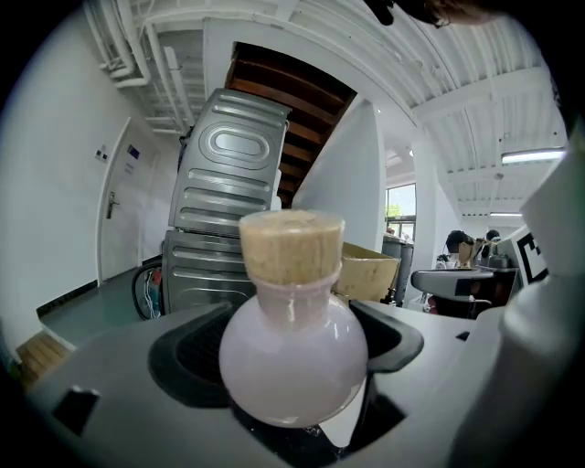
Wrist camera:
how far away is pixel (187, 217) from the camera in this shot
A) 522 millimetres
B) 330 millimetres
A)
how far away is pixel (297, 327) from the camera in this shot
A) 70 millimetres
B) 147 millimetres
A)
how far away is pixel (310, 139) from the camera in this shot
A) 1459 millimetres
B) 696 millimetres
A)
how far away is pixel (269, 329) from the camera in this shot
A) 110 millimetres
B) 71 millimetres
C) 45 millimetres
B)
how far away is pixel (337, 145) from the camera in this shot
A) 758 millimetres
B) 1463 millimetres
B)
